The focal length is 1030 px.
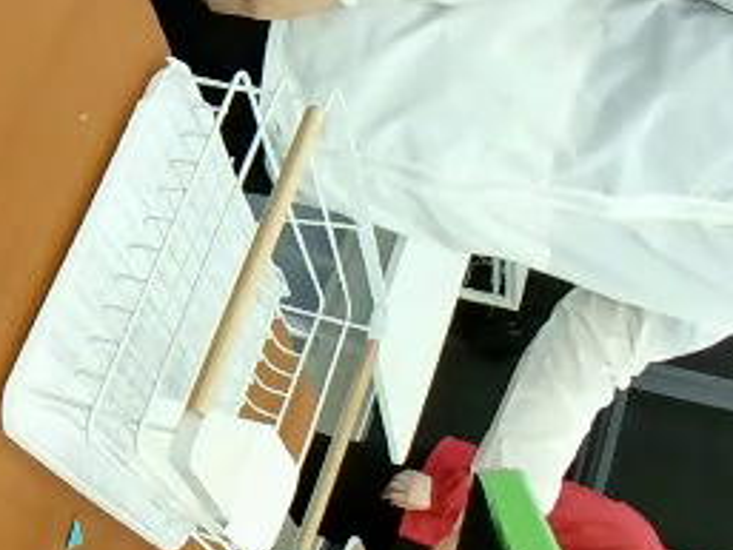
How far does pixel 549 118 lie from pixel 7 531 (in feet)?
1.797

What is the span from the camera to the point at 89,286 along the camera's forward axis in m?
0.711

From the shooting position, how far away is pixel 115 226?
0.730m

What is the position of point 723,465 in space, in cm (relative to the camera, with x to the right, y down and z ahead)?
(135.2, 71.2, 370.2)

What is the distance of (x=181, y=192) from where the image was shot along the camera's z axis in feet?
2.704

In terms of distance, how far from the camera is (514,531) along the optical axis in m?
0.129

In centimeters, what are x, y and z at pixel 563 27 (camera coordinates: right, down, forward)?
(17.2, -20.7, 85.7)

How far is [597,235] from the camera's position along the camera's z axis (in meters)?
0.906

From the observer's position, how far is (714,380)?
151.66 inches

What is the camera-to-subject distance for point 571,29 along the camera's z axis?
2.813 feet

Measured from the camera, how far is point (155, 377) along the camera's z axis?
0.845 meters

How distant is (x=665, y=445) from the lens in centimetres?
377.5

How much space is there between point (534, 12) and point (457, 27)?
0.222 ft

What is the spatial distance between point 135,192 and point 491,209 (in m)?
0.329

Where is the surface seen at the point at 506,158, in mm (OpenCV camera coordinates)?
(122, -99, 887)

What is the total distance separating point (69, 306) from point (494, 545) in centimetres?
60.4
